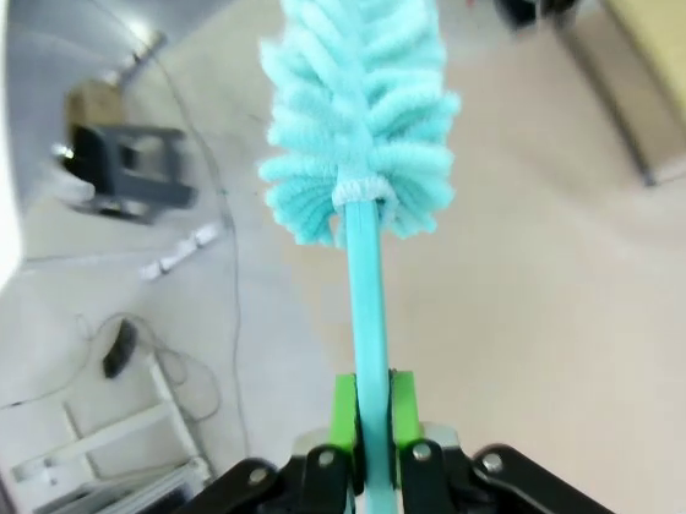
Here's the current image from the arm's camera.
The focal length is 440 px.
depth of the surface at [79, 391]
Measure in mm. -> 2039 mm.
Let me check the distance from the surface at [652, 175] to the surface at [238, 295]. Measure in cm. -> 142.3 cm.
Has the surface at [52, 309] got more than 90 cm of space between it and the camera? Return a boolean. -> True
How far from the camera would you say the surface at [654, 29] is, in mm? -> 221 mm.
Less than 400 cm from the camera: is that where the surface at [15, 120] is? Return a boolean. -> True
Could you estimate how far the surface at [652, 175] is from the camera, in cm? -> 36.1 cm.
